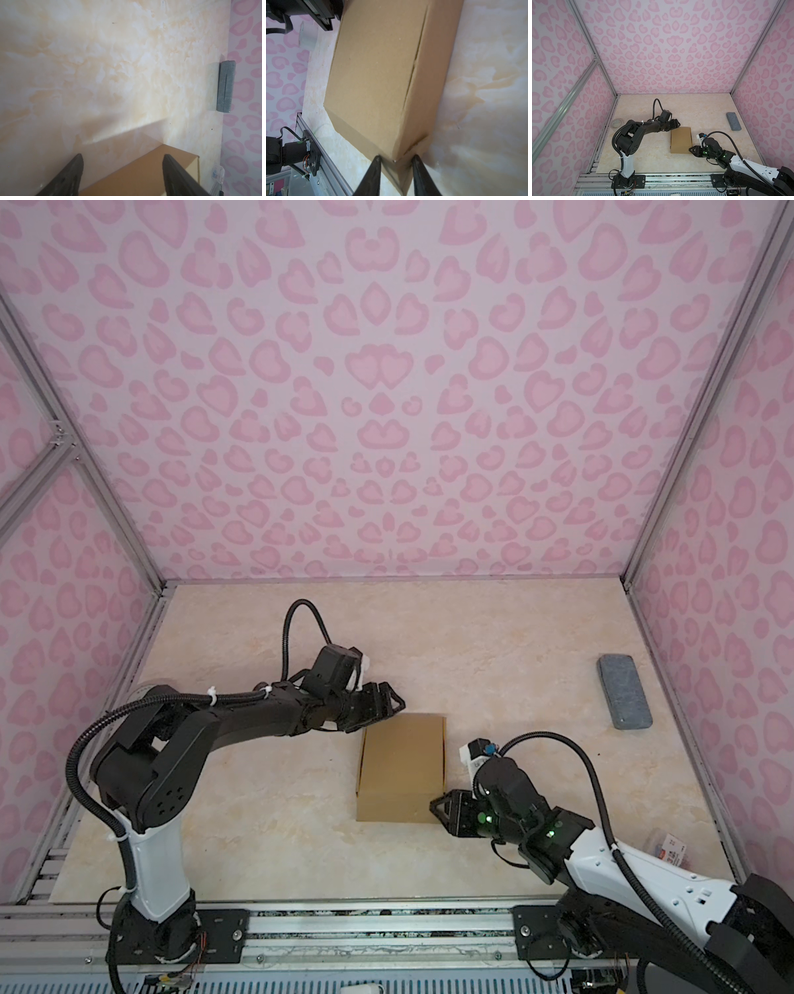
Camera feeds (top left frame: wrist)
L/R offset to the grey rectangular block near (225, 85) from the tips? Roughly is fine.
right: 0.35 m
From the tips of the fingers, how far forward along the approach axis is the grey rectangular block near (225, 85)? Roughly is fine.
around 0.27 m
